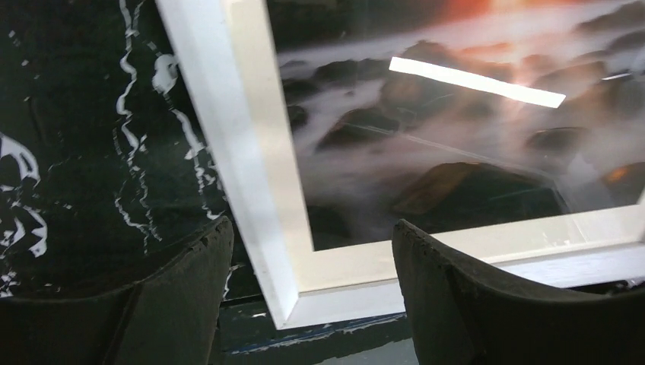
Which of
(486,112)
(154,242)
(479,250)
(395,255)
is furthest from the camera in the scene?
(479,250)

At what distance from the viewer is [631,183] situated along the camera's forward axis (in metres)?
0.240

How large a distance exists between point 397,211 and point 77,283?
228mm

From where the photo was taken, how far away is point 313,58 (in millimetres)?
178

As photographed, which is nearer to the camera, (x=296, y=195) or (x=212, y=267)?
(x=212, y=267)

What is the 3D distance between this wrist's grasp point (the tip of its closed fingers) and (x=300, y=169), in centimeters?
7.3

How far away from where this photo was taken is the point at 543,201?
245mm

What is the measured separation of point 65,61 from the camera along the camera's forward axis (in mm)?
159

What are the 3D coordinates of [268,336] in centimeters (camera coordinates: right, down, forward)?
(-4.8, 14.9, 32.4)

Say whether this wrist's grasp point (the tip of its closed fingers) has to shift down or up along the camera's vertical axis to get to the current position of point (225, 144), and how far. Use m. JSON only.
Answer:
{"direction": "up", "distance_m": 0.042}

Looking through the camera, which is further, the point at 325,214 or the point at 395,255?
the point at 325,214

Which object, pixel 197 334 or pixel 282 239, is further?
pixel 282 239

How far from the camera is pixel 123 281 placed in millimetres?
78

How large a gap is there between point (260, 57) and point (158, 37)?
5.3 centimetres

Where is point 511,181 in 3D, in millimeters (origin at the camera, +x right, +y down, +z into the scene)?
(139, -3, 232)

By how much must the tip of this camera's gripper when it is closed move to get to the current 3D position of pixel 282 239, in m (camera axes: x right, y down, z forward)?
(-0.023, 0.023, 0.099)

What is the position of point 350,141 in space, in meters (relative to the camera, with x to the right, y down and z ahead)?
(0.021, -0.028, 0.207)

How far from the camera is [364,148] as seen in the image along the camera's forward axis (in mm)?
210

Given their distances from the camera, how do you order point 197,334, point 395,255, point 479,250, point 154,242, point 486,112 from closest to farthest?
point 197,334, point 395,255, point 486,112, point 154,242, point 479,250

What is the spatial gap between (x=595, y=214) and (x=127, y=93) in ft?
1.113

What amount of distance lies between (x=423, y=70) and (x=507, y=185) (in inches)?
4.41

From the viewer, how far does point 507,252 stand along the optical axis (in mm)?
274

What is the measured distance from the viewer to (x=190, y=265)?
3.90 inches

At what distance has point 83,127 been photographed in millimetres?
176

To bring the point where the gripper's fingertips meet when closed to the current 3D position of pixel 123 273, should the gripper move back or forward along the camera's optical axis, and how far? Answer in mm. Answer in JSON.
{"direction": "back", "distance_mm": 64}

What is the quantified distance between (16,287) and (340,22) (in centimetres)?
25.6
